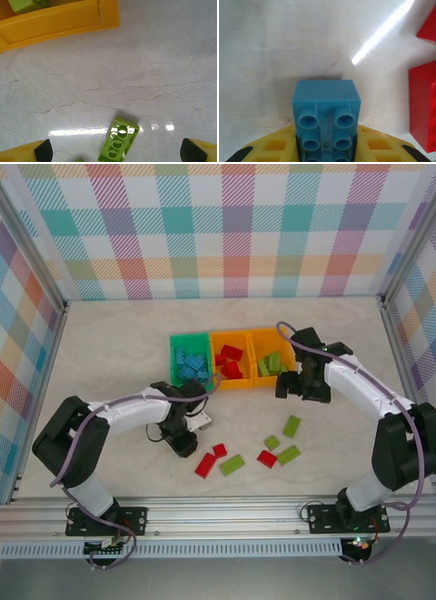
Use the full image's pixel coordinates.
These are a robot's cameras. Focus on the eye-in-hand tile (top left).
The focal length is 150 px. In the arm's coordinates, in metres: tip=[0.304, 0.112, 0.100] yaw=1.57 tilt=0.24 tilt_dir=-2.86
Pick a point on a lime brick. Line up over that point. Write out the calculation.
Lime brick: at (118, 142)
Spot straight below the gripper: (121, 103)
Error right in the image ≈ -0.003 m
Error up in the image ≈ -0.050 m
Image right, in the arm's axes = (cos(yaw), sin(yaw)) = (cos(1.57), sin(1.57)) = (0.001, 1.000)
Image up, in the arm's axes = (-sin(yaw), cos(yaw)) = (-1.000, 0.001)
Move = error right · image right + error up · image up = -0.003 · (0.001, 1.000) + (-0.050) · (-1.000, 0.001) = (0.050, -0.003) m
New position = tip + move = (0.304, 0.112) + (0.050, -0.003) = (0.354, 0.109) m
Distance to move = √(0.050² + (-0.003)²) = 0.050 m
Already lined up (within 0.02 m)? 0.050 ≥ 0.02, so no
